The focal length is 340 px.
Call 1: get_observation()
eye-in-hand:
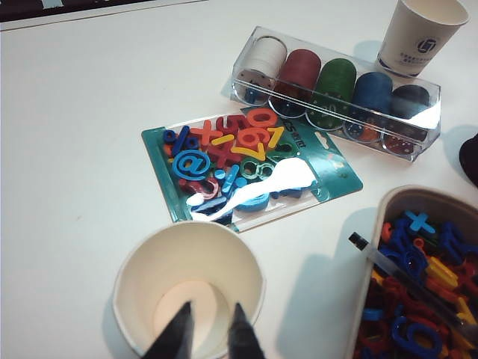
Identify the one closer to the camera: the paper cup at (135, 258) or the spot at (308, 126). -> the paper cup at (135, 258)
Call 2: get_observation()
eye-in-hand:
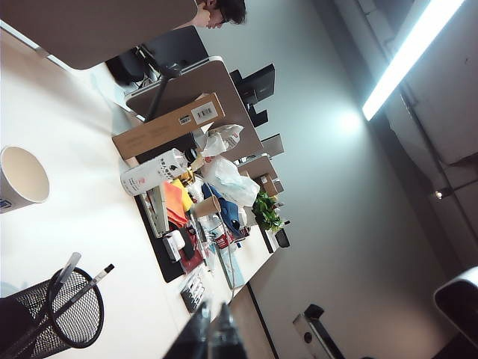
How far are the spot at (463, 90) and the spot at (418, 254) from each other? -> 222.1cm
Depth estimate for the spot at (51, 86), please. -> 71.6cm
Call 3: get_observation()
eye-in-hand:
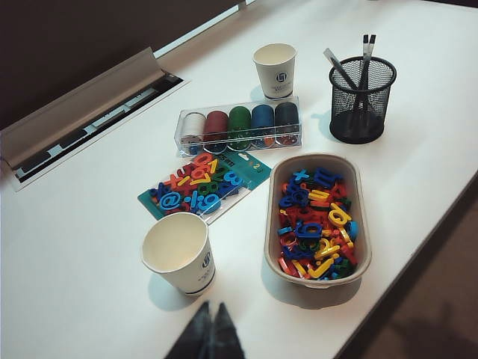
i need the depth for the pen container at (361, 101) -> 47.3cm
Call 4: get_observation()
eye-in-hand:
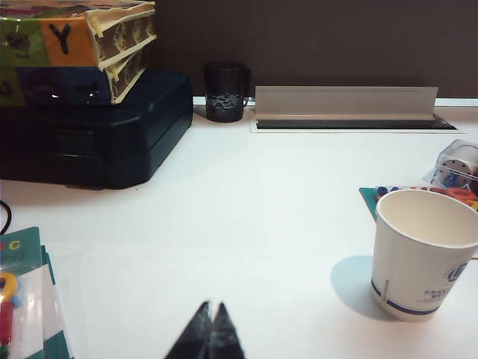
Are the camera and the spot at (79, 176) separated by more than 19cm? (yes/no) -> yes
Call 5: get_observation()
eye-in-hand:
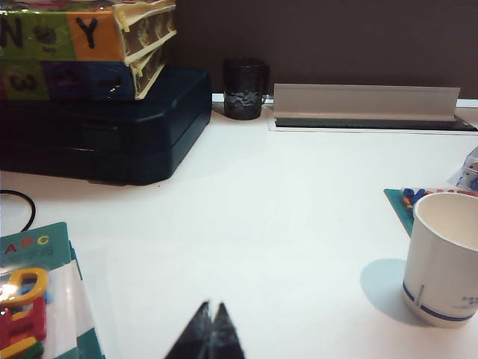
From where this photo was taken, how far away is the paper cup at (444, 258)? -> 23.0cm
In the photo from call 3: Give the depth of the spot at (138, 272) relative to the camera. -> 44.4cm
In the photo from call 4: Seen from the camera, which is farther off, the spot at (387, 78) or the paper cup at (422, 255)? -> the spot at (387, 78)
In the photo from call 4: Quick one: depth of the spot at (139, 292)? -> 29.3cm
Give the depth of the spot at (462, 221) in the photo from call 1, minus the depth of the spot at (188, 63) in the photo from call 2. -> -105.8cm
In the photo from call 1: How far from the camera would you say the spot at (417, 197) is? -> 27.4cm
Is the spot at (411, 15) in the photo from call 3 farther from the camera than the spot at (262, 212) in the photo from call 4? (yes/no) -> yes
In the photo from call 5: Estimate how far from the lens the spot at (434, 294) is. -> 25.1cm
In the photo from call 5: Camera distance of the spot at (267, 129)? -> 61.4cm
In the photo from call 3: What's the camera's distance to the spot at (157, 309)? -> 40.7cm
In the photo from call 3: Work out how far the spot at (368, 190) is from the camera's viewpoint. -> 46.8cm
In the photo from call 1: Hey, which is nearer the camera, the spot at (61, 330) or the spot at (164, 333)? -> the spot at (164, 333)
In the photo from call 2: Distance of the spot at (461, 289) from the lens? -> 15.0cm
